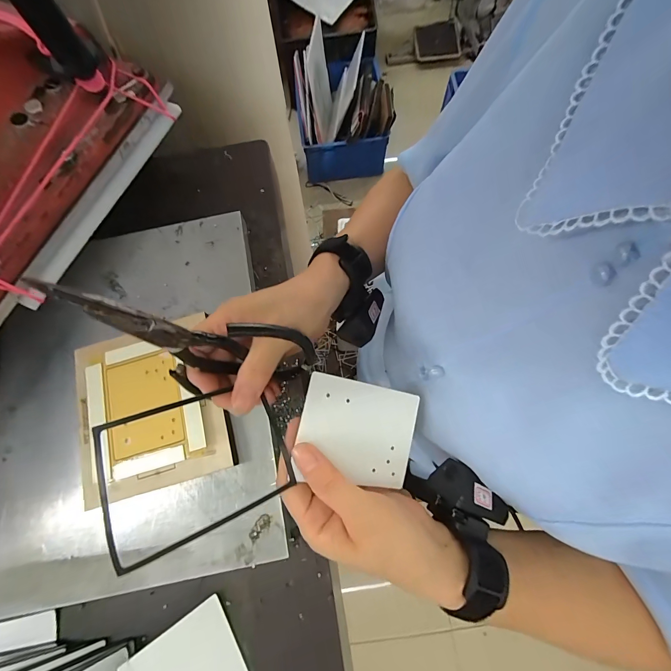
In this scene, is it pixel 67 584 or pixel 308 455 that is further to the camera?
pixel 67 584

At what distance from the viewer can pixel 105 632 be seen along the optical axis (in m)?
0.337

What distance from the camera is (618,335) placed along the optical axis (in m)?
0.149

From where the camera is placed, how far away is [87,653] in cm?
32.4

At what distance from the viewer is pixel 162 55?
0.704 meters

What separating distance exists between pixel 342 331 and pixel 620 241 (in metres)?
0.206

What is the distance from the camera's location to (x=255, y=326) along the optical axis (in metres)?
0.219

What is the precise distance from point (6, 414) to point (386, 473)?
1.473 ft

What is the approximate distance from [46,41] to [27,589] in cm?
53.8

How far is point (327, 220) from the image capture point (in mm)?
1545

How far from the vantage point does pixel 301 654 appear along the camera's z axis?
1.074 feet

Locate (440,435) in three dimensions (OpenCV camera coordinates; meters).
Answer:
(0.087, 0.083, 0.271)

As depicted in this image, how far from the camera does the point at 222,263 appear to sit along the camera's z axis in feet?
1.401

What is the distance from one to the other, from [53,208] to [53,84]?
5.78 inches

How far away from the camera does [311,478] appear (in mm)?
213

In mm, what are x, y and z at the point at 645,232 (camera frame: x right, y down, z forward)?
(139, -46, 147)

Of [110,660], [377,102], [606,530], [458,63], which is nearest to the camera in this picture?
[606,530]

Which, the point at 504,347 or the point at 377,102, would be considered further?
the point at 377,102

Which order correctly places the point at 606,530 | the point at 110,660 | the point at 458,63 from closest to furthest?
the point at 606,530 → the point at 110,660 → the point at 458,63

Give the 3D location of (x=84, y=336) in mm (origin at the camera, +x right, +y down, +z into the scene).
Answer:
(-314, 2, 400)

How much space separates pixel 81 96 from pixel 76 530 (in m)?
0.467

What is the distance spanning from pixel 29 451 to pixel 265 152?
0.505 metres

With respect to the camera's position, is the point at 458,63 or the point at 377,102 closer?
the point at 377,102
